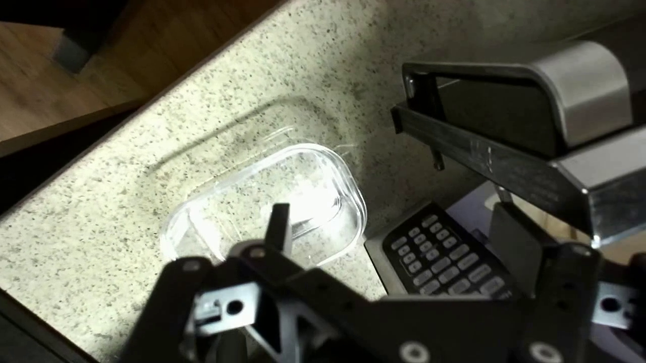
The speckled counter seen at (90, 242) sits 407 mm from the camera.
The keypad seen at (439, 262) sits 315 mm from the camera.
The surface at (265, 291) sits 102 mm from the camera.
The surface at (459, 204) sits 422 mm from the camera.
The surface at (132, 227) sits 408 mm from the camera.
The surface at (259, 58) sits 371 mm from the camera.
